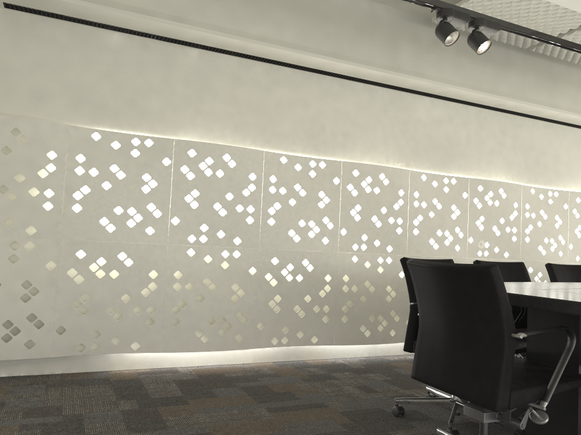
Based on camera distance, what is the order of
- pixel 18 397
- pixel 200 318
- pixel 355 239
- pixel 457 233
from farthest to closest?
1. pixel 457 233
2. pixel 355 239
3. pixel 200 318
4. pixel 18 397

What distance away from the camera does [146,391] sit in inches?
102

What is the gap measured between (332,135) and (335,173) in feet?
0.93

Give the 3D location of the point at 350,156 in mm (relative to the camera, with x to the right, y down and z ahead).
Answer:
(439, -447, 3689)

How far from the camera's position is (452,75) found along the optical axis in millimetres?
4122

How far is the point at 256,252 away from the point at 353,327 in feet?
2.99

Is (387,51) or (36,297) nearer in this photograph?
(36,297)

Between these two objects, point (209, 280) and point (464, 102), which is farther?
point (464, 102)

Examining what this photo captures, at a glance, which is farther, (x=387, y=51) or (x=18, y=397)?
(x=387, y=51)

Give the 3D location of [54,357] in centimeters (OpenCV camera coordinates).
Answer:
(-133, 79, 284)

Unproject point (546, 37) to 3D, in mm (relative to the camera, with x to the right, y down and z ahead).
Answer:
(1500, -1057, 2953)

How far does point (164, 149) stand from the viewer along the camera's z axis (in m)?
3.07

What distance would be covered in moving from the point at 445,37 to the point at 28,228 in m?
2.48

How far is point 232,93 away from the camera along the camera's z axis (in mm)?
3328

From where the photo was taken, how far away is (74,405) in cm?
232

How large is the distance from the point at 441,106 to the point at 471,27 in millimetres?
1345

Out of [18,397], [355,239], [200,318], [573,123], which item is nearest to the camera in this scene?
[18,397]

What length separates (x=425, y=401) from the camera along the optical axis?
239cm

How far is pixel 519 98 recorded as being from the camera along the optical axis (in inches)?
174

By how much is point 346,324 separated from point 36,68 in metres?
2.54

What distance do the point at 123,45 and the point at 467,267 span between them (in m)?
2.46

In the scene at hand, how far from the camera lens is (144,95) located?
3.09m

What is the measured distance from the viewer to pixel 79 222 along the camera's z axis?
285 centimetres
